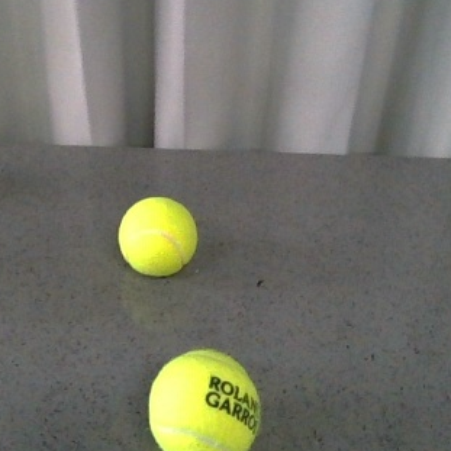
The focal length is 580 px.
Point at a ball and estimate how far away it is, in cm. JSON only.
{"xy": [206, 411], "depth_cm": 32.3}
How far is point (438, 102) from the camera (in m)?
0.689
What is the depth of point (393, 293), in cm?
49.6
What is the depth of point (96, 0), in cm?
62.4
